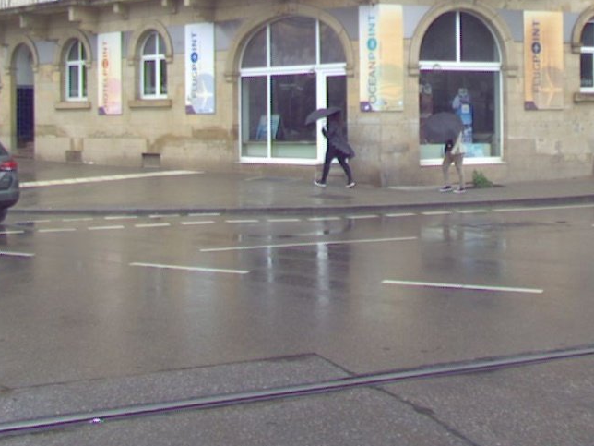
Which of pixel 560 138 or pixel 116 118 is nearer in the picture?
pixel 560 138

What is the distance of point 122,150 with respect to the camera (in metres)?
25.5

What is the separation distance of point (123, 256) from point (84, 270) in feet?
6.09

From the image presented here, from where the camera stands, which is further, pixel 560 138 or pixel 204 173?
pixel 204 173

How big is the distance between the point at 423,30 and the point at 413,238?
4332 mm

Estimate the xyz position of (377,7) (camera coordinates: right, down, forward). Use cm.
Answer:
(172, -439, 1897)

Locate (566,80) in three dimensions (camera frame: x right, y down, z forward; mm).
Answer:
(6278, -3176, 20849)

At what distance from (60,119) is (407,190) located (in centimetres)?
1257

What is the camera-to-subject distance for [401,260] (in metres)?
19.5

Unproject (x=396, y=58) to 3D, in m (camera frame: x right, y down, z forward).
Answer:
(2.10, -3.37, 19.12)

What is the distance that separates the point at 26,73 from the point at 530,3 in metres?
16.9

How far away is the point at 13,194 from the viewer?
13264 millimetres

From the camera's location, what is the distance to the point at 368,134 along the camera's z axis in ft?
63.9

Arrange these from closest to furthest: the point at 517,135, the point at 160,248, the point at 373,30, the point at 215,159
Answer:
the point at 373,30 < the point at 517,135 < the point at 215,159 < the point at 160,248

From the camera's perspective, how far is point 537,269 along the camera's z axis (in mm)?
20799

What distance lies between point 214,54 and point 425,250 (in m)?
7.15

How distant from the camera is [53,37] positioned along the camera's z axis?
27431 millimetres

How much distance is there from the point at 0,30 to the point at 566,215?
1851cm

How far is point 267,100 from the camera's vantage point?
24368mm

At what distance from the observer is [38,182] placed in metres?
13.6

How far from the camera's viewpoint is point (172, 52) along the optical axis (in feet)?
77.6

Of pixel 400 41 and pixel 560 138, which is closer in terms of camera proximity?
pixel 400 41

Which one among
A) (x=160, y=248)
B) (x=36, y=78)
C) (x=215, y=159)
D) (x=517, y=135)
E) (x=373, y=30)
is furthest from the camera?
(x=36, y=78)
